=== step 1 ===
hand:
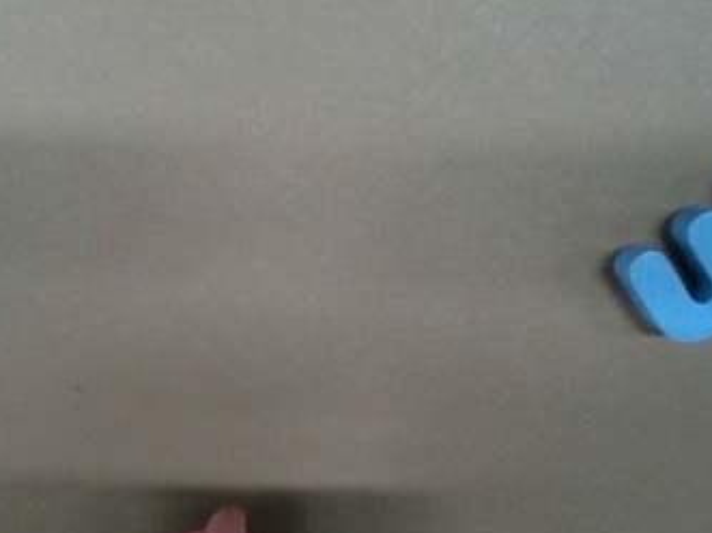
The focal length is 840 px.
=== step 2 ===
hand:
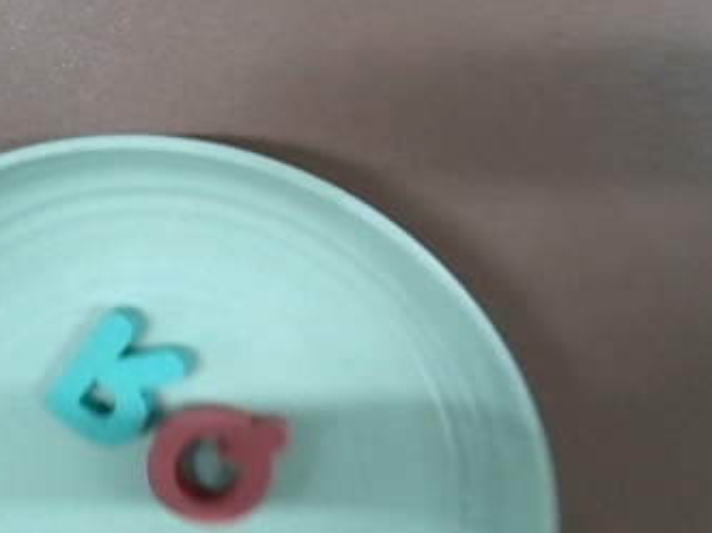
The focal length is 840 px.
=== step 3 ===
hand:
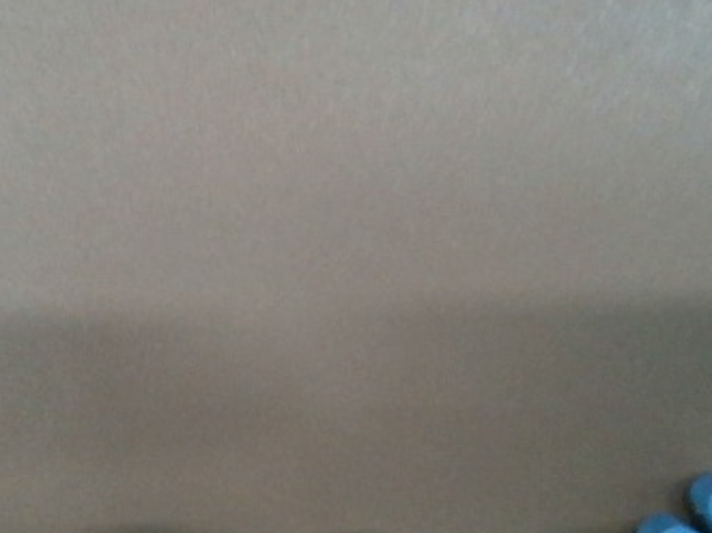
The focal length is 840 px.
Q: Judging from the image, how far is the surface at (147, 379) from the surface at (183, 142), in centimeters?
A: 5.0 cm
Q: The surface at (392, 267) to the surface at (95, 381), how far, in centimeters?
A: 6.7 cm
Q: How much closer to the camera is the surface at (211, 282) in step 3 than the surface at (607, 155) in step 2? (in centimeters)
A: 3.7 cm
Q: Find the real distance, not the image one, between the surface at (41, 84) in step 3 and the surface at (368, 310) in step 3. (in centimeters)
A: 8.2 cm
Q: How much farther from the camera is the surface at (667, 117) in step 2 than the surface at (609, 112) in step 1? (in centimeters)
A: 3.4 cm
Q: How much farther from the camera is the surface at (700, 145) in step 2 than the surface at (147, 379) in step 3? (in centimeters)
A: 3.7 cm
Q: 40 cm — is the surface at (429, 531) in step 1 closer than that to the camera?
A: Yep
